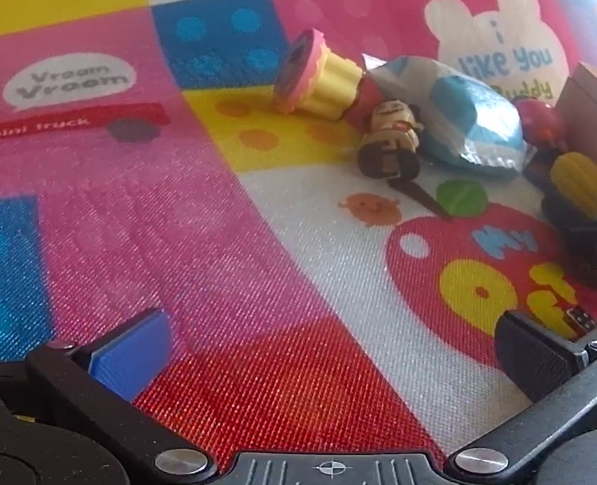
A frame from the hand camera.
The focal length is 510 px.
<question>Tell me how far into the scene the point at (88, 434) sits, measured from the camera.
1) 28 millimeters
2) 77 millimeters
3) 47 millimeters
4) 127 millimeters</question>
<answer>2)</answer>
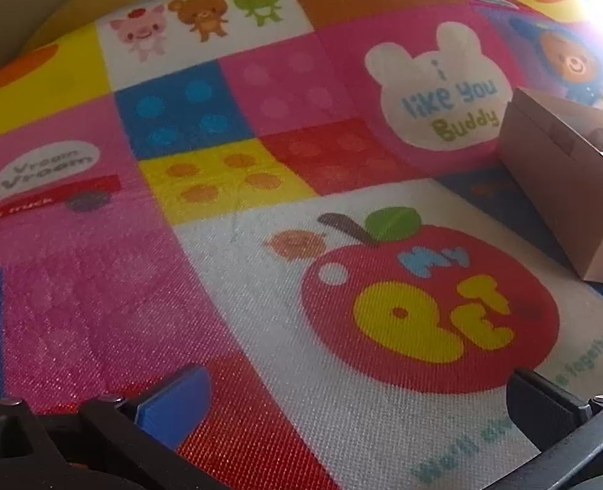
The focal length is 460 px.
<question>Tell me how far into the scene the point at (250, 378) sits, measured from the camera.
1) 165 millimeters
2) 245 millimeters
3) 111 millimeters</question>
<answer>1)</answer>
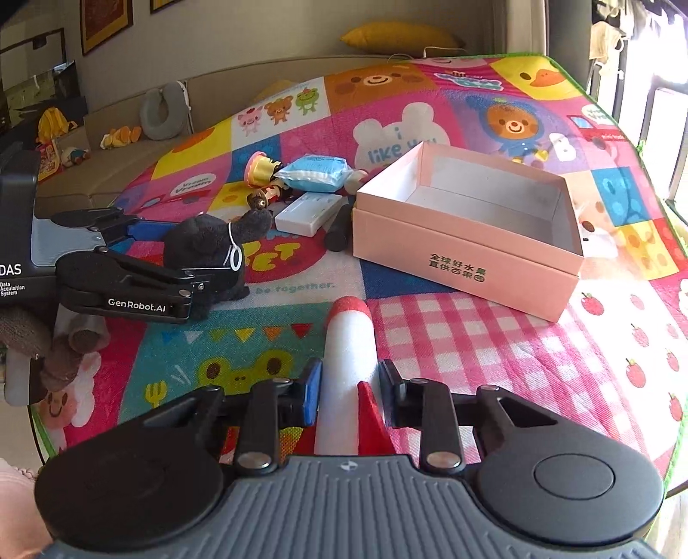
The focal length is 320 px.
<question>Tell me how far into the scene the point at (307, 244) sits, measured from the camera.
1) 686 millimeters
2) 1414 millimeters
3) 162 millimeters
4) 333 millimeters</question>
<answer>4)</answer>
